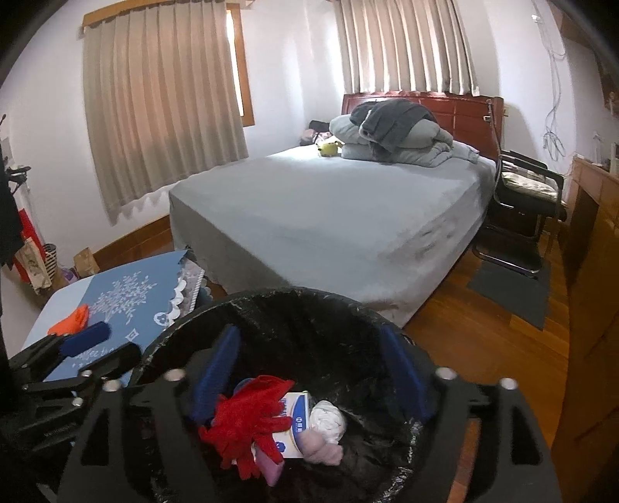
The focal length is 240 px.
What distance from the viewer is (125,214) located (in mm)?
1703

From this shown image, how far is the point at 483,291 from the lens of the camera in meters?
0.934

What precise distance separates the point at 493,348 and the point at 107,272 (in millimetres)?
1324

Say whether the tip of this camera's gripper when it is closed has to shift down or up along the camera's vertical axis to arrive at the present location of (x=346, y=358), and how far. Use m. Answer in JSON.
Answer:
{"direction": "down", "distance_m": 0.089}

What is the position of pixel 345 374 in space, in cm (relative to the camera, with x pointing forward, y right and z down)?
(29.9, 4.7, 15.2)

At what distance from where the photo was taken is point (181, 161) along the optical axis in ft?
6.013

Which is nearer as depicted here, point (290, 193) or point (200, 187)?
point (290, 193)

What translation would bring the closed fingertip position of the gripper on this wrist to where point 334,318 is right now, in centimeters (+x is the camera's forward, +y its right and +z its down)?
(17.2, 2.9, 3.4)

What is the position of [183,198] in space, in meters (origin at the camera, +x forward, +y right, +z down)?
(1.242, -0.764, -0.389)

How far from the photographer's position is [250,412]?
0.261m

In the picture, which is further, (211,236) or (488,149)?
(488,149)

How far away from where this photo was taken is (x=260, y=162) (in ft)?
5.508

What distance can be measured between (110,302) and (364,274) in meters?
0.558

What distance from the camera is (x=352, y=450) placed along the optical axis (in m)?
0.219

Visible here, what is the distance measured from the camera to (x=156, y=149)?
5.341 feet

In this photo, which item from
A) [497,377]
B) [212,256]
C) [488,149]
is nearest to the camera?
[497,377]

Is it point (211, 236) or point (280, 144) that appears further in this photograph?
point (280, 144)

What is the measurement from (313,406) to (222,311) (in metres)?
0.188

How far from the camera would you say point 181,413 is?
0.064 metres

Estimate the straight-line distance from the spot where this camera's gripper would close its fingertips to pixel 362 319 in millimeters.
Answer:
160

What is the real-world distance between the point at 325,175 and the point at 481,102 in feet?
5.369

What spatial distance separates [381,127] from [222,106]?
1679 millimetres

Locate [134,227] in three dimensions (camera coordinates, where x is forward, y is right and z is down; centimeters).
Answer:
(181.0, -169.8, -35.0)

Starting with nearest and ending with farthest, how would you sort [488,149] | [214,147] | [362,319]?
[362,319] → [488,149] → [214,147]

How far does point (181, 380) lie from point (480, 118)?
2288mm

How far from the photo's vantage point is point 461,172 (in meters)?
1.052

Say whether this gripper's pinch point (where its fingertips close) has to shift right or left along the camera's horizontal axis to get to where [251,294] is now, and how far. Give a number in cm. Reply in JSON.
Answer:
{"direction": "left", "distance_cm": 8.6}
